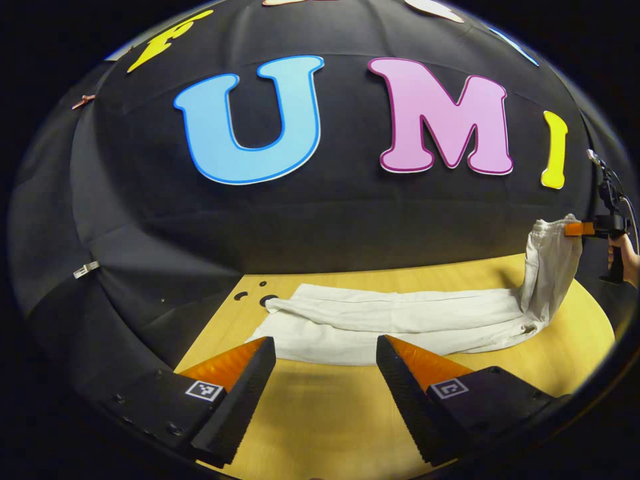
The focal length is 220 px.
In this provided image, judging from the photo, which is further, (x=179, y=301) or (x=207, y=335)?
(x=179, y=301)

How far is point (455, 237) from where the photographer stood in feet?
1.454

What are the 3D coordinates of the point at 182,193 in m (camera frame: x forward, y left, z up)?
(0.407, 0.317, 0.124)

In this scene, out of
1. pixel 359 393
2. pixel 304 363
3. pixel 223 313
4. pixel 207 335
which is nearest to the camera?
pixel 359 393

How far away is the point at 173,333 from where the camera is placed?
518 mm

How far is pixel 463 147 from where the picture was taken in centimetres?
30.2

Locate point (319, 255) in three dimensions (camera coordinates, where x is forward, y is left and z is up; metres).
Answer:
(0.520, 0.001, -0.044)

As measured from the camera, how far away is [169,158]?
1.165 ft

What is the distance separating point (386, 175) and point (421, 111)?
6.25 inches

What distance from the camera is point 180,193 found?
1.341ft

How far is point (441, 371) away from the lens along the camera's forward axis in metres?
0.079

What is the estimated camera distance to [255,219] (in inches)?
17.73

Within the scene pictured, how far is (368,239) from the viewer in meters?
0.470

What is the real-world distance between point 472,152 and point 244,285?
0.676 metres

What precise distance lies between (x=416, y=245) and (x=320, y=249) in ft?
0.755

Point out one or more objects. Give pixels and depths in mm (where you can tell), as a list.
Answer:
- wooden table [325, 413]
- black cloth wall [325, 220]: 443 mm

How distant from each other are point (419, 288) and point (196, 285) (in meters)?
0.641

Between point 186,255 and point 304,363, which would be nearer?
point 304,363
